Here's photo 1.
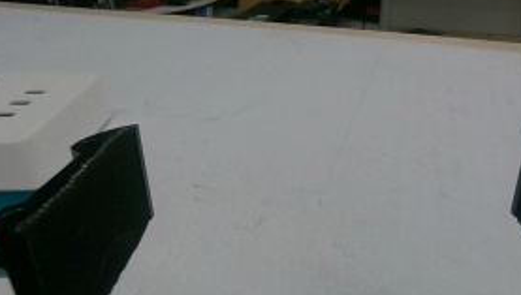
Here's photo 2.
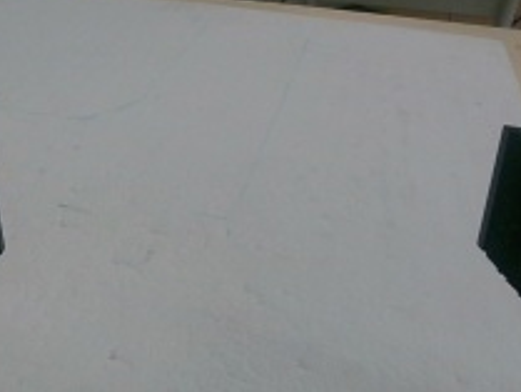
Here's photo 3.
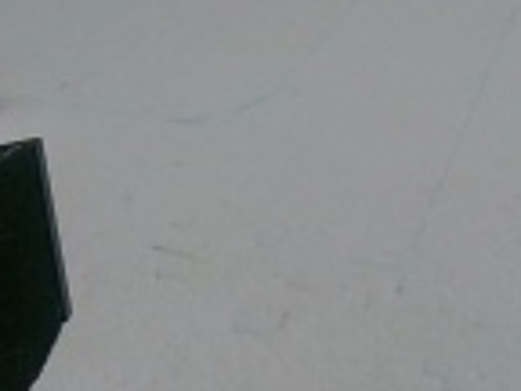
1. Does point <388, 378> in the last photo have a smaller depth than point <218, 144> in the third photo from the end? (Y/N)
Y
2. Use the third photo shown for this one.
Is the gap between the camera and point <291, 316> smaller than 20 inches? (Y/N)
Y
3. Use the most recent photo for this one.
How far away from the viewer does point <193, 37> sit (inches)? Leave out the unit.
13.3
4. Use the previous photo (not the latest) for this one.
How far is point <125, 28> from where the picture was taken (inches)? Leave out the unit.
14.5
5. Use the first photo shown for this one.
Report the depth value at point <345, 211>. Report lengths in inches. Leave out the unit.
7.5
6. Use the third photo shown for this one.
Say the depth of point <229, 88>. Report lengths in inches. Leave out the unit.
11.7
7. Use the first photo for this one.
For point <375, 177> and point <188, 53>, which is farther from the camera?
point <188, 53>
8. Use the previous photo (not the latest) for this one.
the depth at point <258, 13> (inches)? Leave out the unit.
16.1
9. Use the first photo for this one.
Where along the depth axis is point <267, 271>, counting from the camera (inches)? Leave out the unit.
6.5
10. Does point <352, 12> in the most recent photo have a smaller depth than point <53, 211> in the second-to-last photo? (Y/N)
N
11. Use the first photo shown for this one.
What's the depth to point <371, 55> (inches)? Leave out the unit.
14.3
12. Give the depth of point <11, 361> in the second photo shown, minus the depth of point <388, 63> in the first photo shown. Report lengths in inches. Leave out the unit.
-7.9
